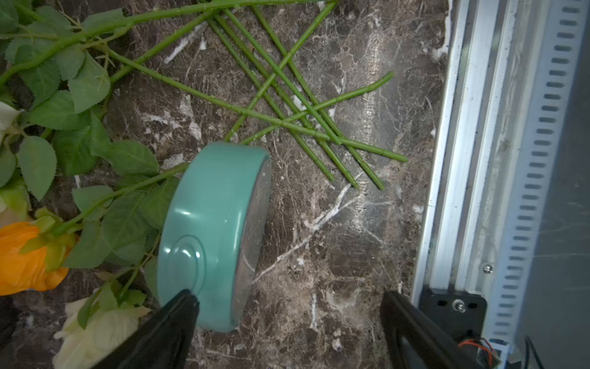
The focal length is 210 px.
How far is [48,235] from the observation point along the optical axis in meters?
0.192

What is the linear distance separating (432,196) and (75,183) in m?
0.394

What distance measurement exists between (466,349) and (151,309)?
0.969ft

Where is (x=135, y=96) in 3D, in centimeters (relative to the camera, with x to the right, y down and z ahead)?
(-15.9, -8.6, 21.5)

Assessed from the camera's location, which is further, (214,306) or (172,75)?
(172,75)

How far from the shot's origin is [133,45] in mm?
209

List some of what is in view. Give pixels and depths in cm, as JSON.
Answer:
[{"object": "metal rail", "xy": [478, 160], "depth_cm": 22.1}, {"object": "teal clock", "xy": [210, 230], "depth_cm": 10.8}]

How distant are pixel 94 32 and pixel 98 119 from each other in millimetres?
68

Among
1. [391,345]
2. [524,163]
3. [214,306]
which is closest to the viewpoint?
[391,345]

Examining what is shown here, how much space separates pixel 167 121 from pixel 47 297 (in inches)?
9.63

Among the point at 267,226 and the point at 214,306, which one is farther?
the point at 267,226

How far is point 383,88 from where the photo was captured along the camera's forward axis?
0.214 metres

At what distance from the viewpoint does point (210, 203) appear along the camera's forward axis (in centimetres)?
11.2

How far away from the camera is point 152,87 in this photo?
0.701 feet

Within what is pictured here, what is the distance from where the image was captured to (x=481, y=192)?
22.5 cm

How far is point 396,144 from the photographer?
222mm

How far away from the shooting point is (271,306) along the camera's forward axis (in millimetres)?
243

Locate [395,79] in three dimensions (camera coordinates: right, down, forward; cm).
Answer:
(11.1, -10.2, 21.3)
